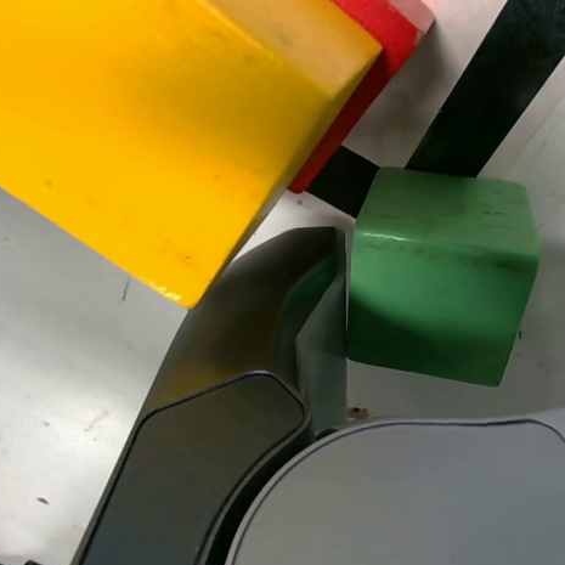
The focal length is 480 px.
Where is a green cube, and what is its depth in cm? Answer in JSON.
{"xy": [441, 280], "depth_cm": 9.7}
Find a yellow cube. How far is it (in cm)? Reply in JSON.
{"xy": [151, 122], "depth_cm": 5.6}
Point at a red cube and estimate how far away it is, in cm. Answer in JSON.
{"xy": [386, 37], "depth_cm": 7.9}
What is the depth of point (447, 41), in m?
0.112
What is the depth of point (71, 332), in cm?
21.0
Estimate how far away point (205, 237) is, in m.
0.063
